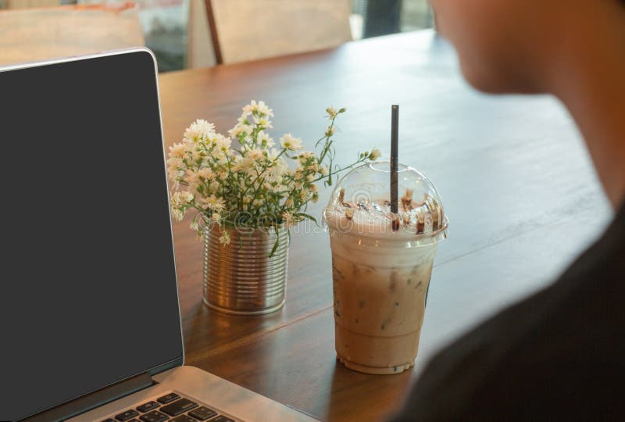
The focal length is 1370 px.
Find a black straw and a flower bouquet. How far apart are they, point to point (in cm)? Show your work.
Black straw: pixel (394, 156), depth ≈ 108.8 cm
Flower bouquet: pixel (248, 194), depth ≈ 114.3 cm
Offset across the image ≈ 12.2 cm
Depth offset = 114.3 − 108.8 = 5.5 cm
Distance = √(offset across the image² + depth offset²) = √(12.2² + 5.5²) = 13.4 cm
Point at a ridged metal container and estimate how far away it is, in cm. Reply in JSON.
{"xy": [244, 270], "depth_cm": 115.1}
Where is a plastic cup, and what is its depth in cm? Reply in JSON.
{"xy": [381, 265], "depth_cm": 106.5}
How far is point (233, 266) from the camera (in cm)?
115.0
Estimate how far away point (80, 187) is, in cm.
101.3
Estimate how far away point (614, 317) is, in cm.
64.4
